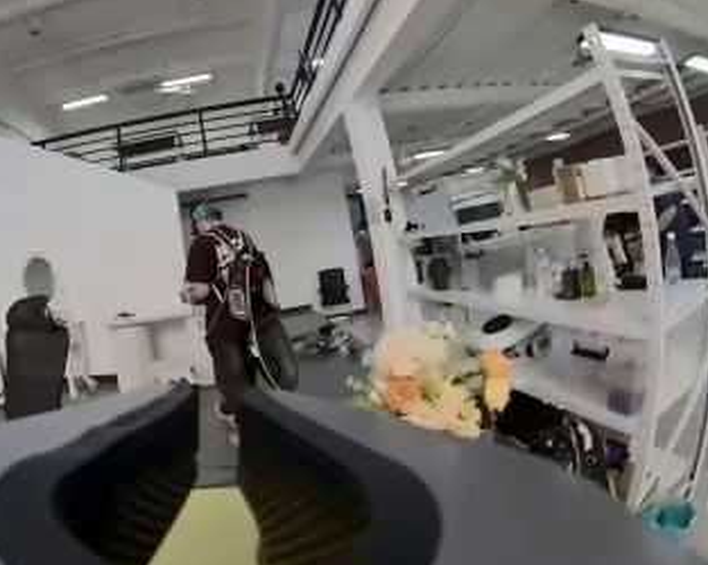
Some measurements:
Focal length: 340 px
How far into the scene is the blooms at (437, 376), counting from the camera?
Roughly 0.42 m
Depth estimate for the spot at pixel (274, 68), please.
Roughly 5.79 m
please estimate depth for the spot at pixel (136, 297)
Roughly 2.90 m
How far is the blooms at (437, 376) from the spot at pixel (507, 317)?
Roughly 1.86 m
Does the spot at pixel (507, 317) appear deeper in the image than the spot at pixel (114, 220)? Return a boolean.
False
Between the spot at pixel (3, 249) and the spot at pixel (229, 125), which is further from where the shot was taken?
The spot at pixel (229, 125)
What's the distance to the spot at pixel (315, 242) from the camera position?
Roughly 5.84 m
